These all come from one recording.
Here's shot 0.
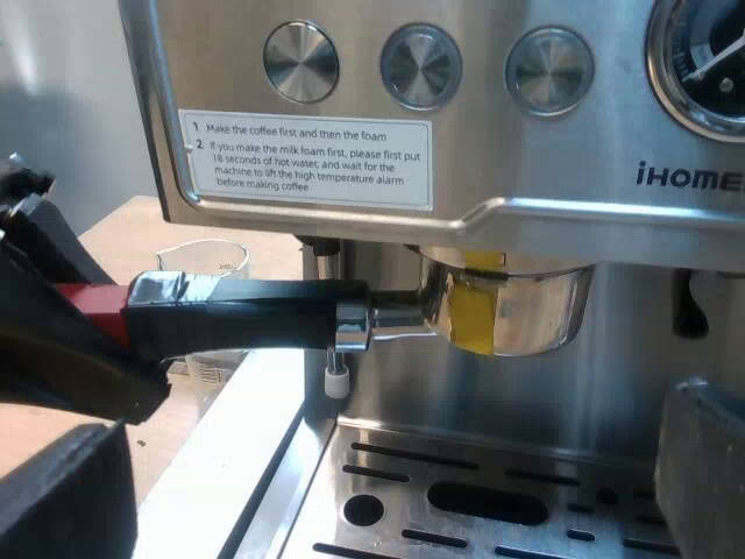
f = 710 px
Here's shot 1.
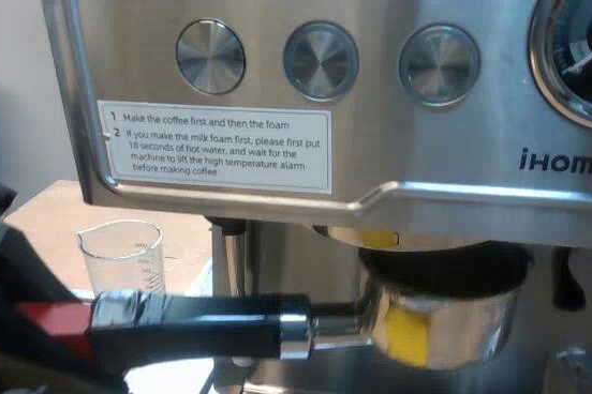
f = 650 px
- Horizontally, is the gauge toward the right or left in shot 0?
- right
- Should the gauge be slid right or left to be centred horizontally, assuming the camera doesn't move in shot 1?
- left
